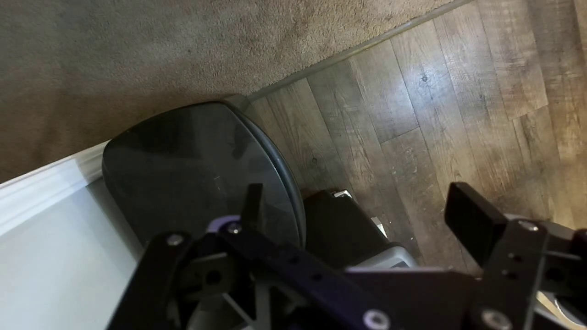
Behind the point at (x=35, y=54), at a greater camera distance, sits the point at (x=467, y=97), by 19 centimeters.
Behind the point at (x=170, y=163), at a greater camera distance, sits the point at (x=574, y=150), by 83 centimeters.
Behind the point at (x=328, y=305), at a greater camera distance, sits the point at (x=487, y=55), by 118 centimeters.
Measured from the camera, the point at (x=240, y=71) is 116 centimeters away.
